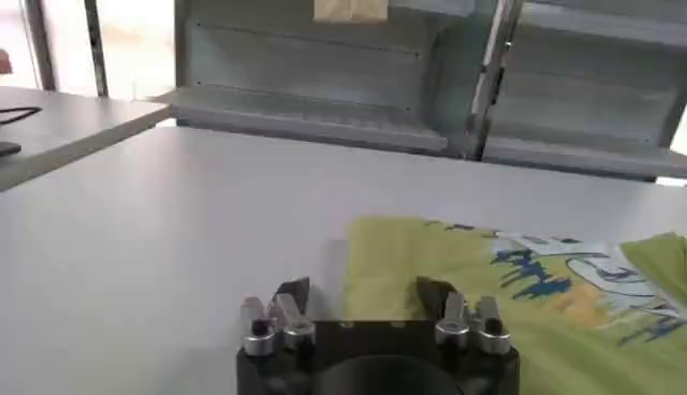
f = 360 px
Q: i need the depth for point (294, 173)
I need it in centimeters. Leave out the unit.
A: 42.2
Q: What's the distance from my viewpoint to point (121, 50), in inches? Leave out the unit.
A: 58.1
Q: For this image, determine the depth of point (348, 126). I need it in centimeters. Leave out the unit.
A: 103.1
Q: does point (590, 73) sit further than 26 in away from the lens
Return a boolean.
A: True
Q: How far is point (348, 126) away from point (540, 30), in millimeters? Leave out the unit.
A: 807
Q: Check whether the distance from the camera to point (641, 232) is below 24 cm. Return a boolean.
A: False
